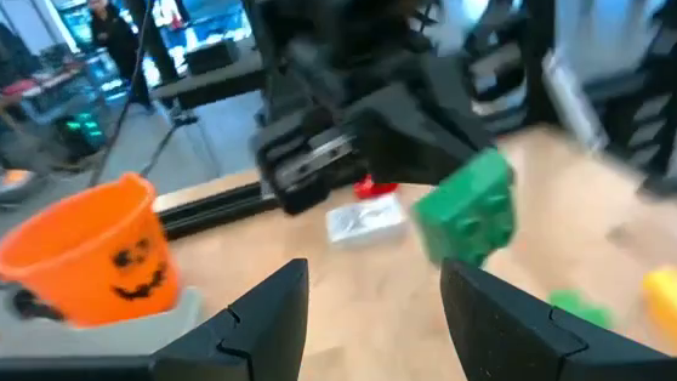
what is distance of the brick near (466, 210) to the camera
=> Approx. 151 mm.
Looking at this photo, what's the depth of pixel (58, 70)?
=> Approx. 4039 mm.
Judging from the image, how far is the brick near (466, 210) from pixel (347, 331)?
=> Approx. 248 mm.
